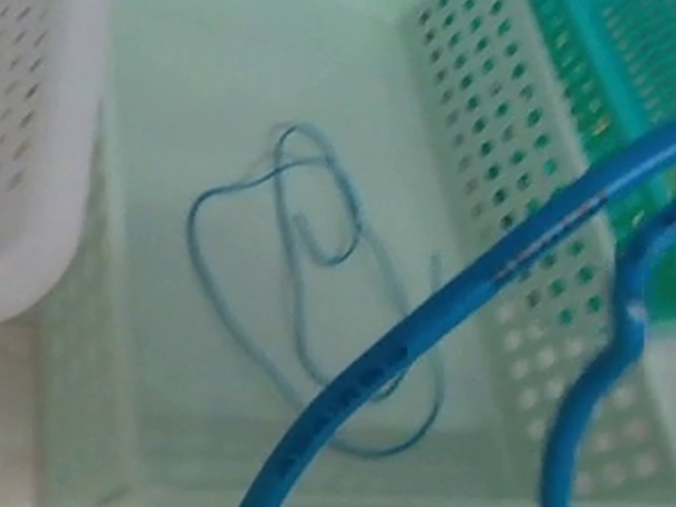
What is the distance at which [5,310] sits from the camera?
0.640 ft

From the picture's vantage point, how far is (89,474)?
24.7 centimetres

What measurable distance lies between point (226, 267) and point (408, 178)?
144 mm

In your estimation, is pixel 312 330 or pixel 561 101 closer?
pixel 312 330

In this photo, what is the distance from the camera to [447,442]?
1.369 ft

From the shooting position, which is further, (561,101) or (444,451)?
(561,101)

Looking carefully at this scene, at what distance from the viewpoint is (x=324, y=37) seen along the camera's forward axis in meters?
0.50

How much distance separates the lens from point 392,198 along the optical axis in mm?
473

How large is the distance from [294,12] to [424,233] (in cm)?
14.1

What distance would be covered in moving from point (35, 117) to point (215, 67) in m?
0.21

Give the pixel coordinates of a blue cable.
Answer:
[404, 351]

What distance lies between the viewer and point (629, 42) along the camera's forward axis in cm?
70.4

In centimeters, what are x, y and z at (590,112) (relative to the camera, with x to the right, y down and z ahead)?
(12.0, -6.8, 45.2)

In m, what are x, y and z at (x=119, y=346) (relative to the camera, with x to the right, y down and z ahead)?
(-0.059, 0.025, 0.236)

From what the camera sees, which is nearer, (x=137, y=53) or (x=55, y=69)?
(x=55, y=69)

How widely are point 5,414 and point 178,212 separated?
4.79 inches

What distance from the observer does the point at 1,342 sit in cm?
30.2

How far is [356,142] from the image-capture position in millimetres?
476
